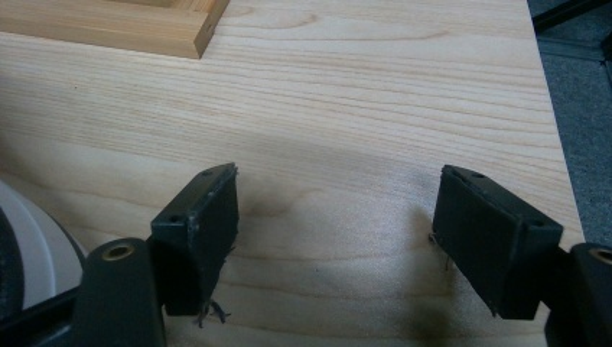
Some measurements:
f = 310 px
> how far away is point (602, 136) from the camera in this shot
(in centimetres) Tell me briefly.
About 86.4 centimeters from the camera.
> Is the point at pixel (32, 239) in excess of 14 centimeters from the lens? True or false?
false
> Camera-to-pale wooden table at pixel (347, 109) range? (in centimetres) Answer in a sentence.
That's 13.0 centimeters.
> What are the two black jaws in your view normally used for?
They are used for gripping and holding objects.
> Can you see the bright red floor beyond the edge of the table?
The floor is dark blue-grey, not red.
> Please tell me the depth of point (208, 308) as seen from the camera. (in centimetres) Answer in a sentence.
I'd estimate 9.3 centimeters.
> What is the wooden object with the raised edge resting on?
It is resting on the pale wooden table.
